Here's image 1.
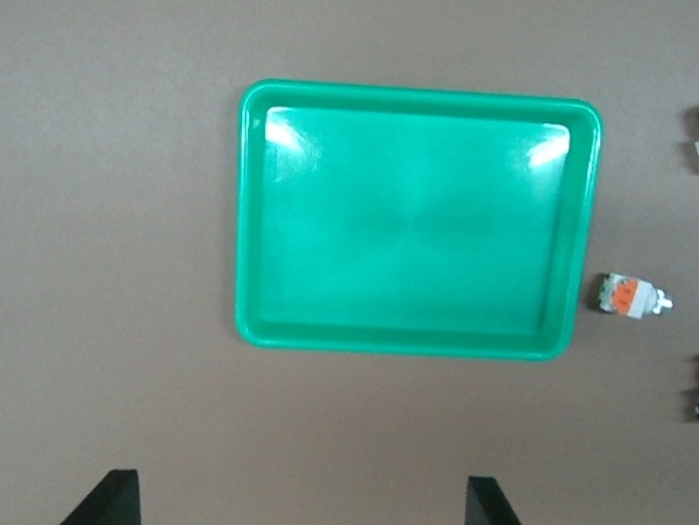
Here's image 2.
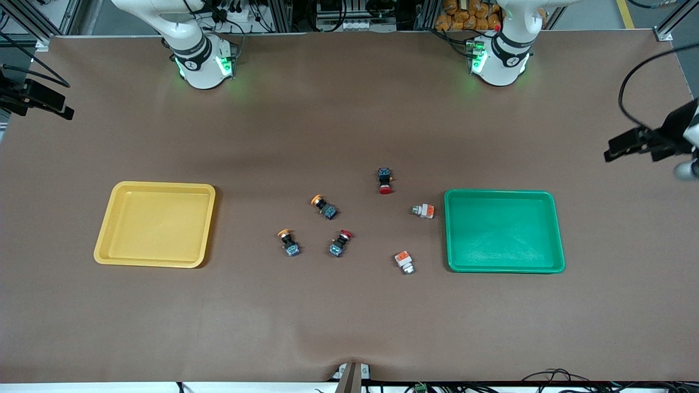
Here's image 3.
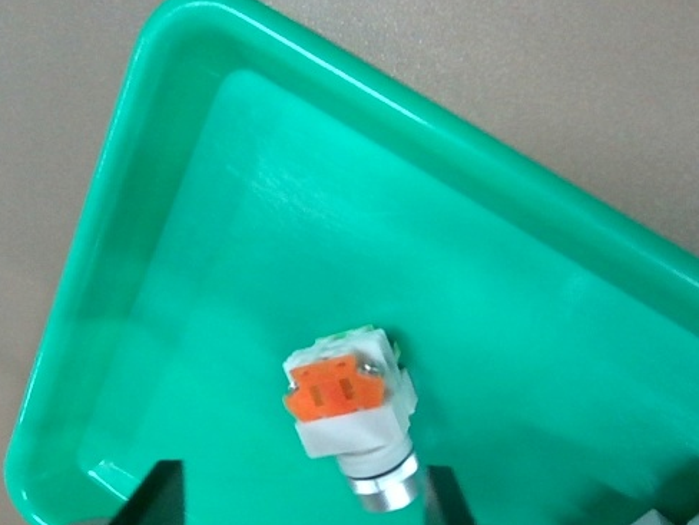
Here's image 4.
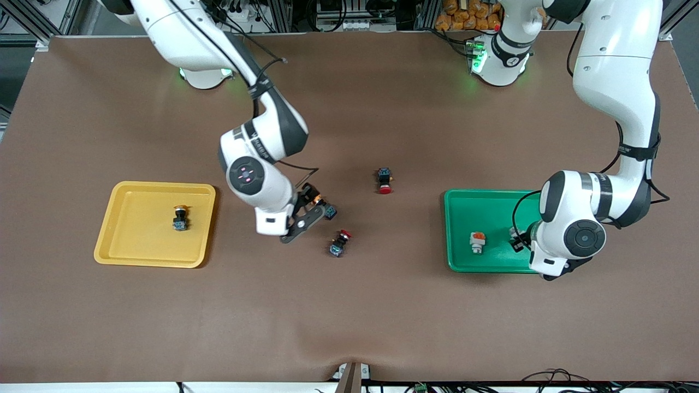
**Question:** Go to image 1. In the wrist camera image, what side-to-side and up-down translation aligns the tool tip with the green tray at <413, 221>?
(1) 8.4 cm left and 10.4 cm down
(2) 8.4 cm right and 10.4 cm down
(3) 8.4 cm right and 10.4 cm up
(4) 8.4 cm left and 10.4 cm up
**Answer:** 3

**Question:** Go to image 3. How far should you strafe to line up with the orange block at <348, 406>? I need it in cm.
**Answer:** 1.4 cm right.

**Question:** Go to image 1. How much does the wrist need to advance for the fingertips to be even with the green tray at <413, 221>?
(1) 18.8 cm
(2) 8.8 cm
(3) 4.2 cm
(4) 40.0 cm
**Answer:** 4

